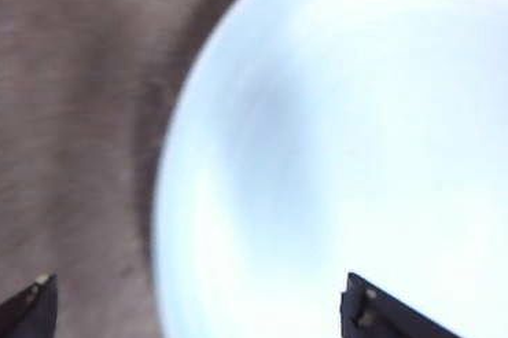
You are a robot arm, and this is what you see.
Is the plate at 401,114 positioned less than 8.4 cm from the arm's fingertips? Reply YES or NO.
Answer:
NO.
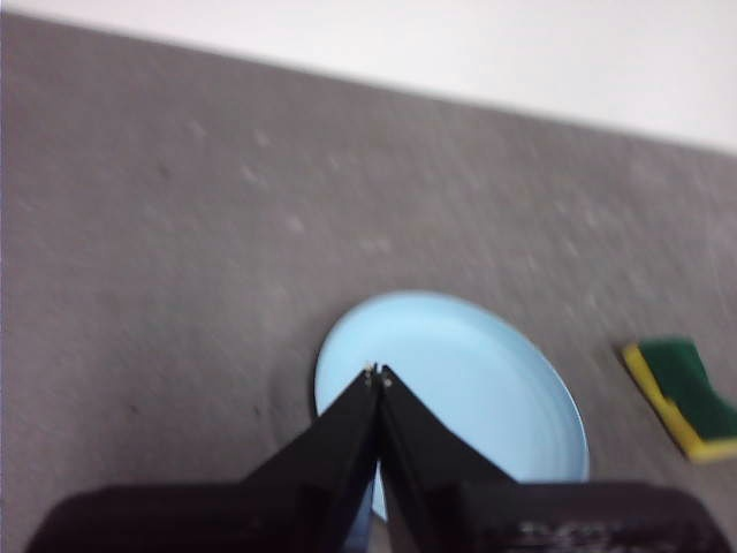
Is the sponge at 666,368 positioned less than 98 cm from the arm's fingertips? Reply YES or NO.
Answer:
YES.
